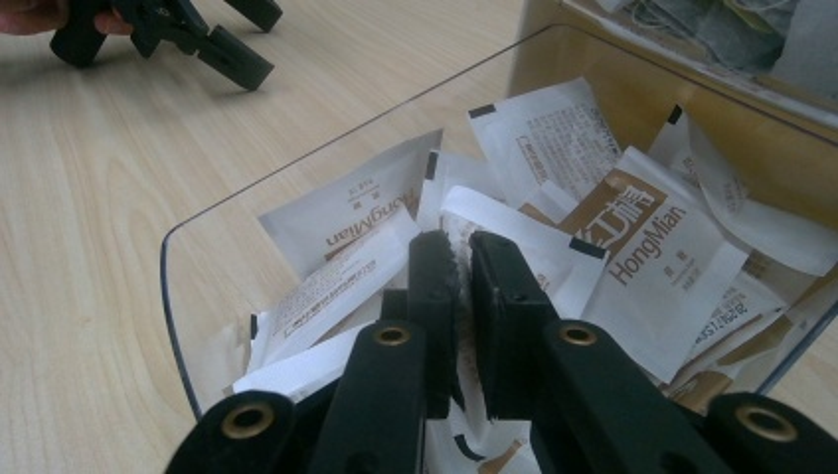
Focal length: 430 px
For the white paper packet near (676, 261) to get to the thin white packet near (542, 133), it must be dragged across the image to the left.
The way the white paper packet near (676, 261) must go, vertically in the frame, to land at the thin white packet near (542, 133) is up.
